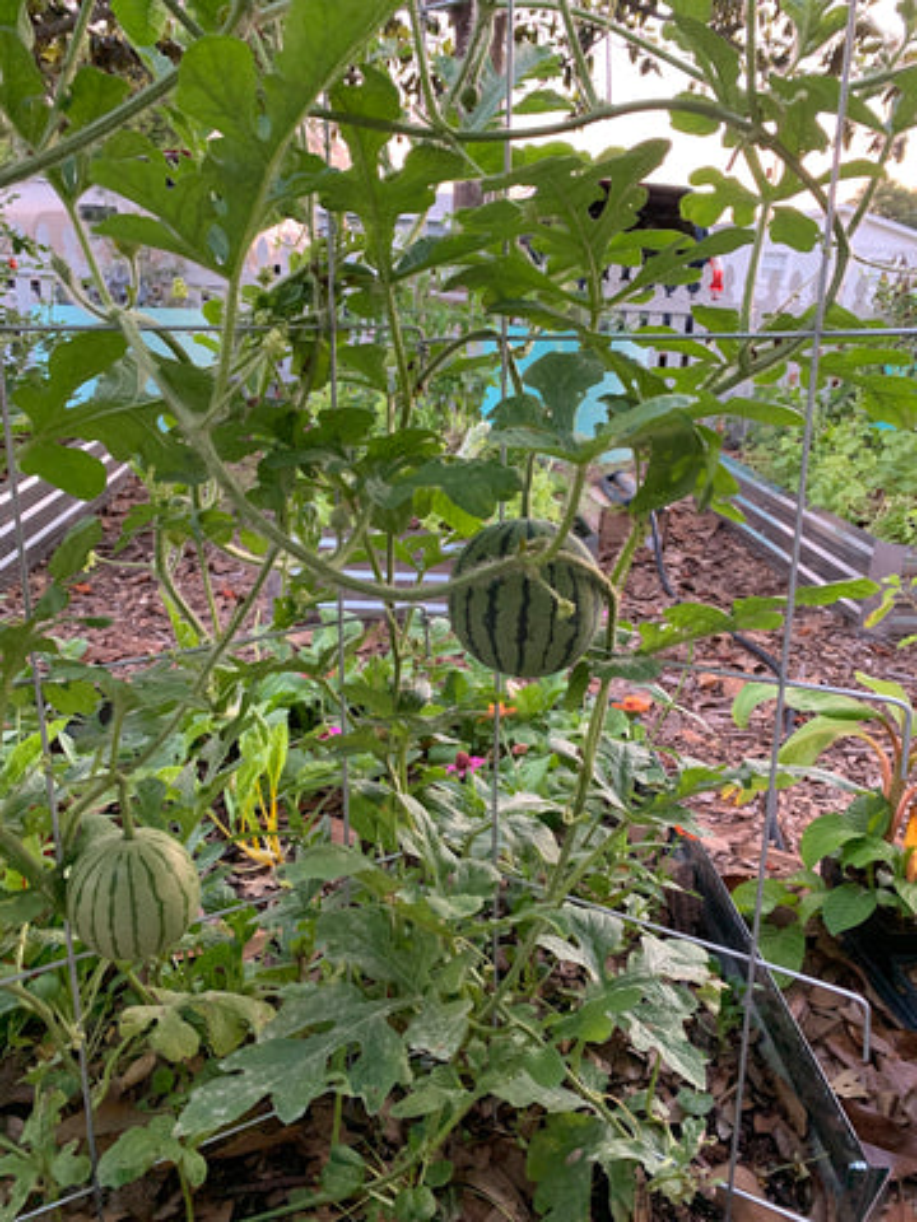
| the large green leaf at (x=304, y=1060) depth value | 953 millimeters |
| distance the striped watermelon at (x=526, y=602) to the large green leaf at (x=304, y=1060) | 377 millimeters |
| the striped watermelon at (x=526, y=602) z-depth | 890 millimeters |
